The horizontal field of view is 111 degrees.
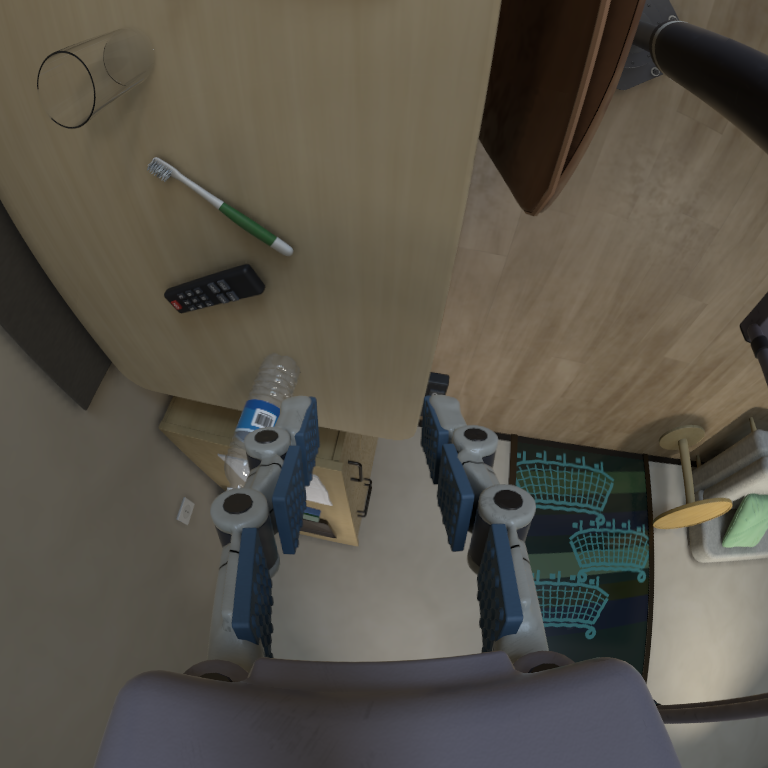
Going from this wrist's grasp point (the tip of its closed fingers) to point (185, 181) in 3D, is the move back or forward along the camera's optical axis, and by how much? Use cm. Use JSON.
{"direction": "forward", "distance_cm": 19.6}

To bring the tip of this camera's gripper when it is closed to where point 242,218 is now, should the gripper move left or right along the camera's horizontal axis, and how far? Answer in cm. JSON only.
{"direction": "left", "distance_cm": 14.2}

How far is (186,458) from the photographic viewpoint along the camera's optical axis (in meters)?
1.183

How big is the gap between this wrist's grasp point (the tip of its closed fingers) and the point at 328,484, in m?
0.976

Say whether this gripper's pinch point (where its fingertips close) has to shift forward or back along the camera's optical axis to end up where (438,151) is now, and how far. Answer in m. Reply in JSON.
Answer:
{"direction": "forward", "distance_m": 0.147}

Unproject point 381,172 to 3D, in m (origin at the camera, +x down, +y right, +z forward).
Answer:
(-0.185, -0.002, 0.312)

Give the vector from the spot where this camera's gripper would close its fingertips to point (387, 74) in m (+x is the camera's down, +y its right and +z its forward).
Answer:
(-0.254, 0.007, 0.096)

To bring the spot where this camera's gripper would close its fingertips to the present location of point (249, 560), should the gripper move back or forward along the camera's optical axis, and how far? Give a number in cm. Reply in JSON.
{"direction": "back", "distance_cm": 6.3}

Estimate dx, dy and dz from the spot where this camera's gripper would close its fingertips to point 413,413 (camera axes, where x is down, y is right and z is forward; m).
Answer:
(0.028, 0.055, 0.532)

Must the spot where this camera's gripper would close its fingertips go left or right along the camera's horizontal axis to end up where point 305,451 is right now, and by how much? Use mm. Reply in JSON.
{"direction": "left", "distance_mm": 21}

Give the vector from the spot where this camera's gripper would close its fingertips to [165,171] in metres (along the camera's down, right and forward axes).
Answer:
(-0.242, -0.221, 0.186)

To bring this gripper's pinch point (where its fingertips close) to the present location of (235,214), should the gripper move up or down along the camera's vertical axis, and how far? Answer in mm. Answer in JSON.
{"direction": "up", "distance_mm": 197}

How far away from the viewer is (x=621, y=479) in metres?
2.283

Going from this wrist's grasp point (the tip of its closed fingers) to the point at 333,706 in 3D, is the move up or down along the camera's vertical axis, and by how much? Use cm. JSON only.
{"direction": "down", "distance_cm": 1.8}

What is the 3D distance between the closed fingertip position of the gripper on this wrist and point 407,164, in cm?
26.6

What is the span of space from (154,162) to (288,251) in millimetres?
180

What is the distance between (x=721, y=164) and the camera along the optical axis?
77.0 cm

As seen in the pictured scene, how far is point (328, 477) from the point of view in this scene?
3.315 feet
